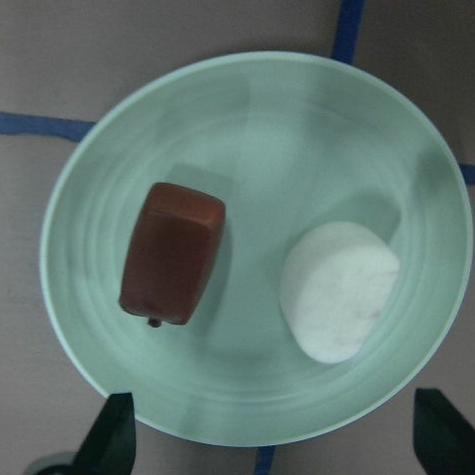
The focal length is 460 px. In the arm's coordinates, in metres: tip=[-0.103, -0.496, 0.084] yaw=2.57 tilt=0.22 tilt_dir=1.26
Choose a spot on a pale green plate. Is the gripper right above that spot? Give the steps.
Pale green plate: at (304, 142)
Spot straight below the gripper: (250, 298)
Offset right in the picture ≈ 0.025 m
Offset up in the picture ≈ 0.081 m
Picture right, in the arm's axes = (cos(yaw), sin(yaw)) = (cos(2.57), sin(2.57)) = (-0.841, 0.541)
Picture up, in the arm's axes = (-sin(yaw), cos(yaw)) = (-0.541, -0.841)
Move = offset right × picture right + offset up × picture up = 0.025 × (-0.841, 0.541) + 0.081 × (-0.541, -0.841) = (-0.065, -0.055) m
Goal = tip + move = (-0.103, -0.496) + (-0.065, -0.055) = (-0.168, -0.551) m
Length of the move = √((-0.065)² + (-0.055)²) = 0.085 m
Lined up (within 0.02 m)? 0.085 ≥ 0.02, so no
